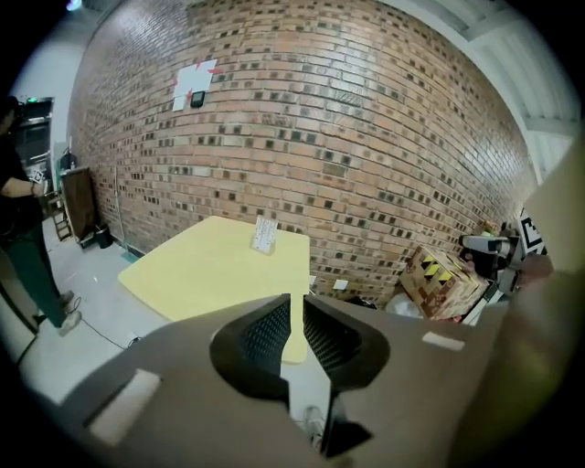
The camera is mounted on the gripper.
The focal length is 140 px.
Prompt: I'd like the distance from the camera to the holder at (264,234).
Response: 53.7 centimeters

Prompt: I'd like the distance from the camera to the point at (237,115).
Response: 54.7 centimeters

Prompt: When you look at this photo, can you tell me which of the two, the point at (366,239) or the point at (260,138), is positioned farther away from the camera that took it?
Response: the point at (366,239)

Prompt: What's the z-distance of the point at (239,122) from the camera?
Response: 56.1 centimeters

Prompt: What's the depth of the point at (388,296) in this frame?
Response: 95.6 centimeters

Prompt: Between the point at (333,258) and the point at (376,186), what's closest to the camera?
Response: the point at (376,186)

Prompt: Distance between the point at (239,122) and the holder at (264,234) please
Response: 58.2 centimeters

